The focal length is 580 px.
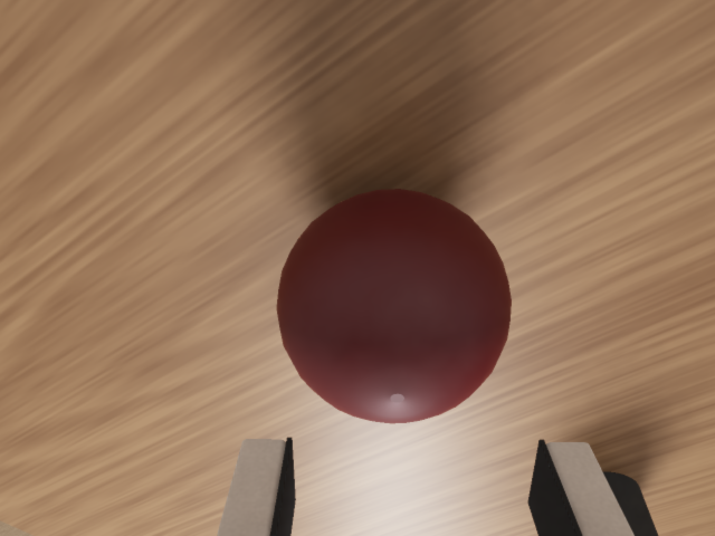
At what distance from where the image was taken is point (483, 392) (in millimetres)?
209

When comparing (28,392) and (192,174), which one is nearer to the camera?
(192,174)

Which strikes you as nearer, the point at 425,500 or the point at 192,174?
the point at 192,174

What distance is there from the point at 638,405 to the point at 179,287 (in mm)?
168

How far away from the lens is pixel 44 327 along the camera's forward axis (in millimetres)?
191

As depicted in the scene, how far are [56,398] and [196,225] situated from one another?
10.3cm

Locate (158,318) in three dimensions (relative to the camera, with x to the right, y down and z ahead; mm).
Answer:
(-65, 16, 188)

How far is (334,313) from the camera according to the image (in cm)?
11.8

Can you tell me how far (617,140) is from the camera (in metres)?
0.14

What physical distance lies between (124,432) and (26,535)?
2299 millimetres

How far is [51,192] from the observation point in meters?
0.16

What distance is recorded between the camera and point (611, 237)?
6.47 inches

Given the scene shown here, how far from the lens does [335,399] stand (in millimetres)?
128

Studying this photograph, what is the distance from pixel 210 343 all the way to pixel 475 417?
10.2 cm

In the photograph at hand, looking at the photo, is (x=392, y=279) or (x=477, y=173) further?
(x=477, y=173)

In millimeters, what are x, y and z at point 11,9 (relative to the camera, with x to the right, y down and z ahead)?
(-76, -57, 127)

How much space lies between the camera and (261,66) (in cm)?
13.4
